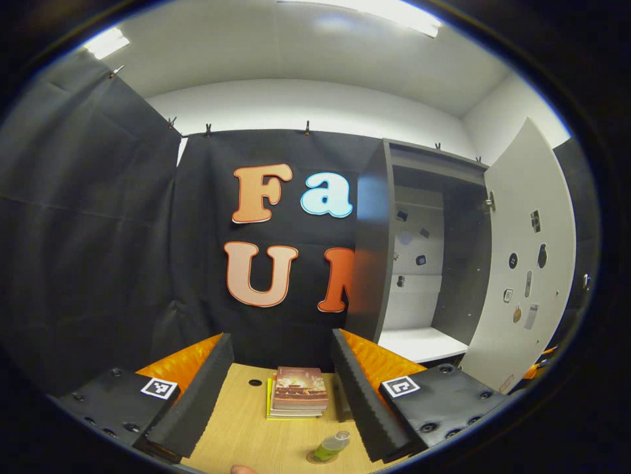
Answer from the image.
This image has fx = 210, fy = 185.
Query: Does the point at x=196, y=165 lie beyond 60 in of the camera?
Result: no
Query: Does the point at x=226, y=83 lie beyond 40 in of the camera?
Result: yes
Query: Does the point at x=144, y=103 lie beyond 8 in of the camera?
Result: yes
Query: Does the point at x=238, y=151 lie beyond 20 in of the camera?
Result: yes
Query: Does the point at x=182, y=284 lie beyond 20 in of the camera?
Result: yes
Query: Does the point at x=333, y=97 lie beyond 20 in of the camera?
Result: yes
